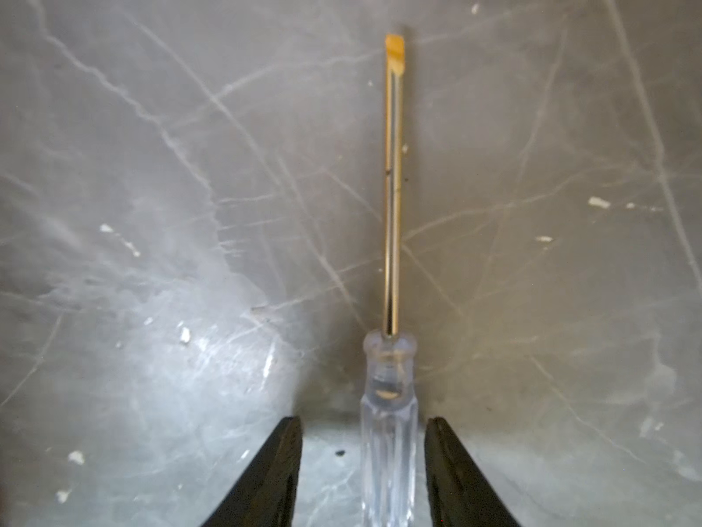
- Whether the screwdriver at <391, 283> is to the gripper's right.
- yes
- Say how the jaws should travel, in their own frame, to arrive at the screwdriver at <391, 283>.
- right by 1.1 cm, up by 4.4 cm and forward by 1.4 cm
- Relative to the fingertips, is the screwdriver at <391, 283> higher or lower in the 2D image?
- higher
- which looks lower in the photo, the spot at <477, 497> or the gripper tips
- the spot at <477, 497>
